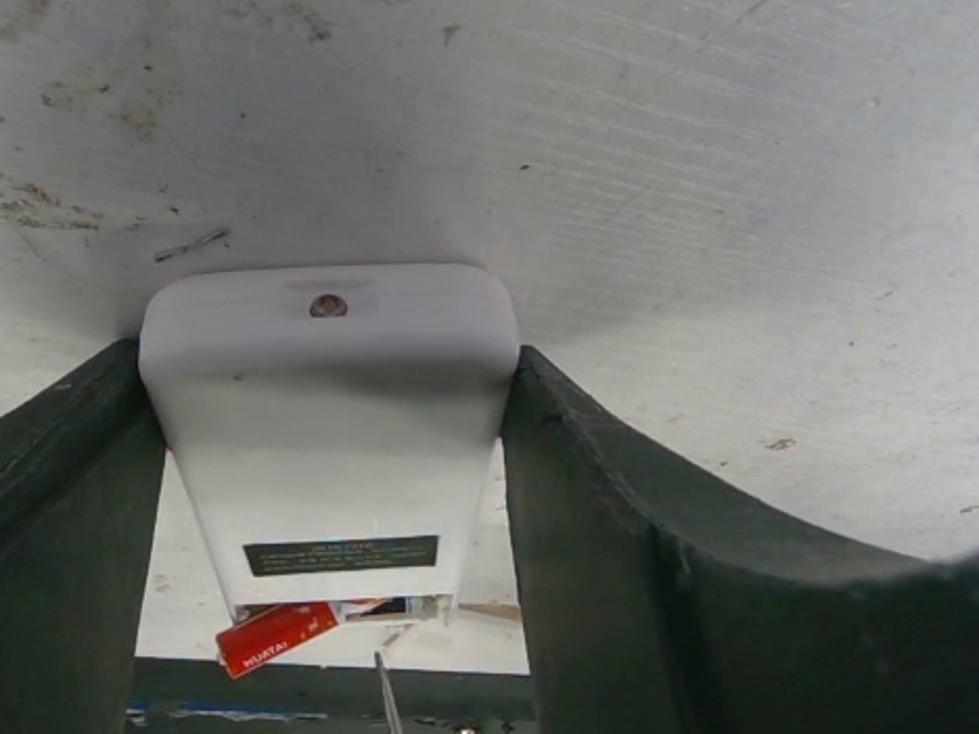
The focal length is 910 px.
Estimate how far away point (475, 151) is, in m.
0.115
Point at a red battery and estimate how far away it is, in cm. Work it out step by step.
Position in the image: (293, 622)
Endpoints: (220, 660), (330, 605)
Size in the image = sqrt((330 - 220)^2 + (660 - 605)^2) = 123 px
Real size: about 2.8 cm
Distance = focal length * real size / size in the image = 910 * 2.8 / 123 = 20.7 cm
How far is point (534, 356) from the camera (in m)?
0.132
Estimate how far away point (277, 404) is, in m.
0.132
